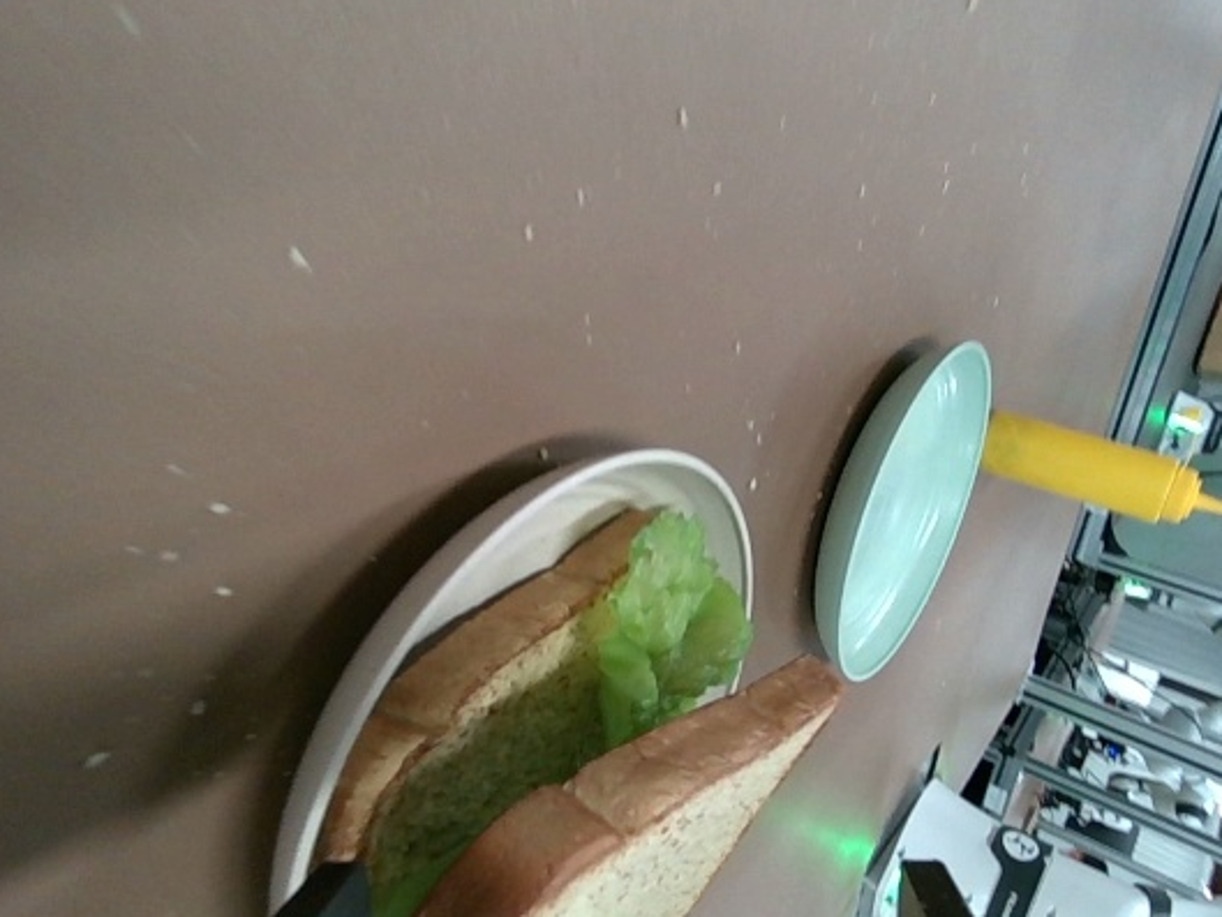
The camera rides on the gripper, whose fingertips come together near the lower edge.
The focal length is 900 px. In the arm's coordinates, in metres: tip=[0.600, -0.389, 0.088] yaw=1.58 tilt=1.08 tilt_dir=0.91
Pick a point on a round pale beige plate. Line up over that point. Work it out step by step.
Round pale beige plate: pixel (444, 583)
Spot straight below the gripper: (364, 709)
Gap right in the image ~ 0.029 m
Gap up in the image ~ 0.016 m
Image right, in the arm's axes = (cos(yaw), sin(yaw)) = (cos(1.58), sin(1.58)) = (-0.009, 1.000)
Image up, in the arm's axes = (-sin(yaw), cos(yaw)) = (-1.000, -0.009)
Move = gap right * image right + gap up * image up = 0.029 * (-0.009, 1.000) + 0.016 * (-1.000, -0.009) = (-0.016, 0.029) m
New position = tip + move = (0.600, -0.389) + (-0.016, 0.029) = (0.584, -0.360) m
Length of the move = sqrt((-0.016)**2 + 0.029**2) = 0.033 m
Already lined up (within 0.02 m)? 0.033 >= 0.02, so no
